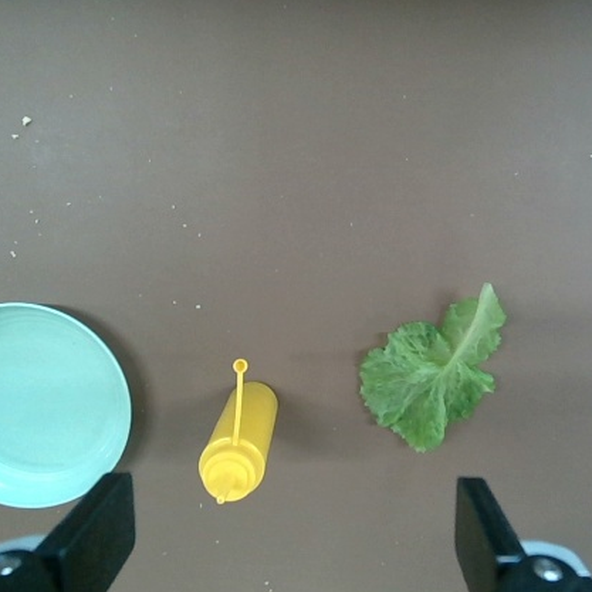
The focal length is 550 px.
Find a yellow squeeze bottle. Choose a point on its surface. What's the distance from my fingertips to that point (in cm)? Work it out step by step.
Where the fingertips would meet: at (299, 489), depth ≈ 16.4 cm
Yellow squeeze bottle: at (233, 460), depth ≈ 38.7 cm
Forward = object depth − fingertip depth = 38.7 − 16.4 = 22.3 cm
Right of the fingertips ≈ -6.1 cm
Down from the fingertips ≈ 6.1 cm
Straight-line distance = √(forward² + right² + down²) = √(22.3² + (-6.1)² + 6.1²) = 23.9 cm
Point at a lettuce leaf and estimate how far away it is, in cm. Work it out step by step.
Position in the image: (425, 382)
Edges: (380, 422), (500, 307)
Apparent size = √((500 − 380)² + (422 − 307)²) = 166 px
True size ≈ 15.9 cm
Distance from the camera = focal length × true size ÷ apparent size = 550 × 15.9 ÷ 166 = 52.7 cm
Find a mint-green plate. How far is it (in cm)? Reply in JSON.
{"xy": [22, 392], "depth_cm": 52.5}
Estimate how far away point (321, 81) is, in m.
0.498
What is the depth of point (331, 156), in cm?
50.7
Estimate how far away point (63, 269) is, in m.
0.514
